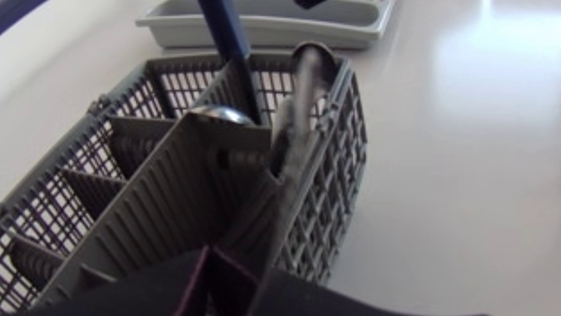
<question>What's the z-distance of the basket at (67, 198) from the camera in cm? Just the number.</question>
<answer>22</answer>
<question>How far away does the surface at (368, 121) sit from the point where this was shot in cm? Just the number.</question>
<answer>37</answer>
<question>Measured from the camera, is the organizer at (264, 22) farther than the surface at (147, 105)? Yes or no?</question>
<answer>Yes</answer>
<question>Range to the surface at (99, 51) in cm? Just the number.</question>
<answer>66</answer>
